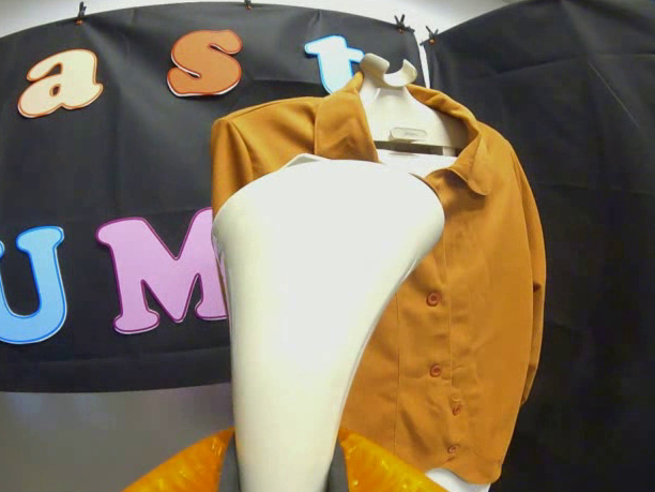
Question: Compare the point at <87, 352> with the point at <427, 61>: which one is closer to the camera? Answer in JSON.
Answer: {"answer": "point at <87, 352>"}

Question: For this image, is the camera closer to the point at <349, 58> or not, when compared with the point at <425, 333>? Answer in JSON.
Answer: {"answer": false}

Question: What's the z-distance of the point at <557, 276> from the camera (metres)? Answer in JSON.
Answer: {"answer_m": 0.795}

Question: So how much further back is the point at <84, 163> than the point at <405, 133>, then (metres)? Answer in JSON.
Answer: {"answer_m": 0.297}

